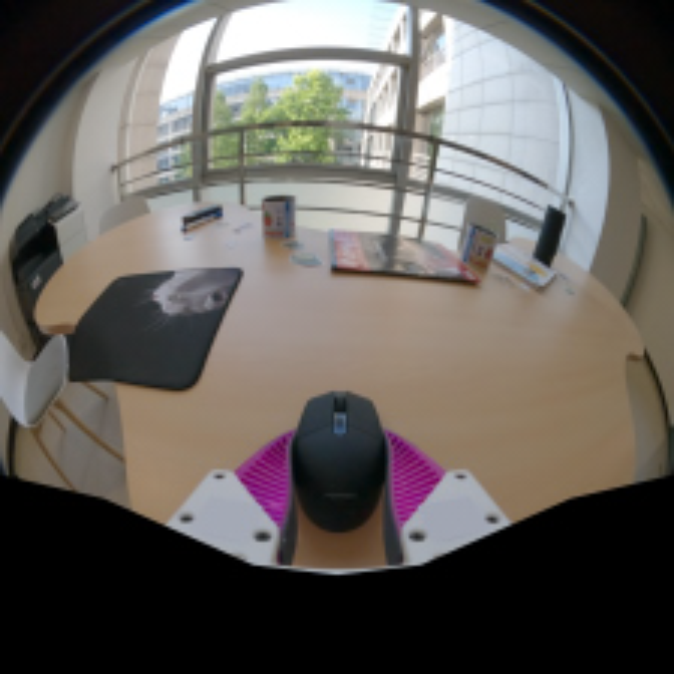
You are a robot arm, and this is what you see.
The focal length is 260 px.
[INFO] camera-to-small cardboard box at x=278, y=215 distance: 0.482 meters
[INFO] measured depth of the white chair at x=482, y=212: 1.237 meters
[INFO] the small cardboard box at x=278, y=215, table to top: 0.082 meters
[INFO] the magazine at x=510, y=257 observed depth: 0.580 meters
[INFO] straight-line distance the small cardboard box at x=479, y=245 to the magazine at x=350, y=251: 0.276 meters
